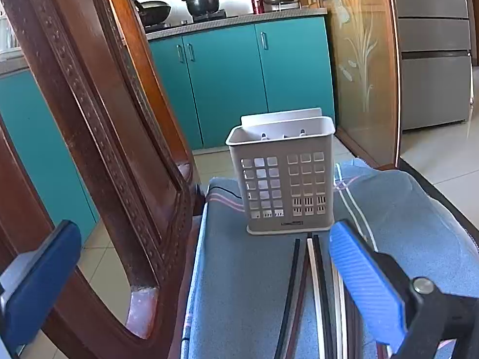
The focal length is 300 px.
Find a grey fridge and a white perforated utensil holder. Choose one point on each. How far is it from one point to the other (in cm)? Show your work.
Grey fridge: pixel (433, 26), depth ≈ 133.5 cm
White perforated utensil holder: pixel (284, 168), depth ≈ 39.1 cm
Difference across the image ≈ 146.9 cm
Depth difference = 133.5 − 39.1 = 94.4 cm
Total distance = √(difference across the image² + depth difference²) = √(146.9² + 94.4²) = 174.6 cm
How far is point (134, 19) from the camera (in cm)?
43.7
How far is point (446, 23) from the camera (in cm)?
131.4
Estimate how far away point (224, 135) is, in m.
1.843
